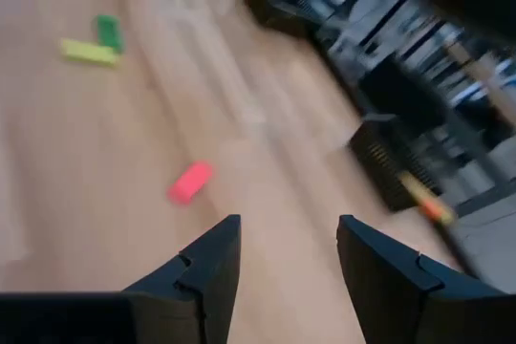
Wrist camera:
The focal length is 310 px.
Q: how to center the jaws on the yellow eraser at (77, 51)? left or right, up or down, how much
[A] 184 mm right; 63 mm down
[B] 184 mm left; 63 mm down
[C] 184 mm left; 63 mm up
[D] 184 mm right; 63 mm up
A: C
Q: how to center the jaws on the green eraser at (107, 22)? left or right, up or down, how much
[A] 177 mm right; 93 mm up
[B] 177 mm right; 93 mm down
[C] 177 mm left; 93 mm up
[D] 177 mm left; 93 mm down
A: C
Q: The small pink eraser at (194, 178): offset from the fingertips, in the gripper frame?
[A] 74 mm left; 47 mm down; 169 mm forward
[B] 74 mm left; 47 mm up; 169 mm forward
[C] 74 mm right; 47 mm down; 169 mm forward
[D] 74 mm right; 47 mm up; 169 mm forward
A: A
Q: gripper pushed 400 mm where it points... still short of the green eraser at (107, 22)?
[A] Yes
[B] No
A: B
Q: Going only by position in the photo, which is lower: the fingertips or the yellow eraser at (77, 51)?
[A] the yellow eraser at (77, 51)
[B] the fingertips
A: B
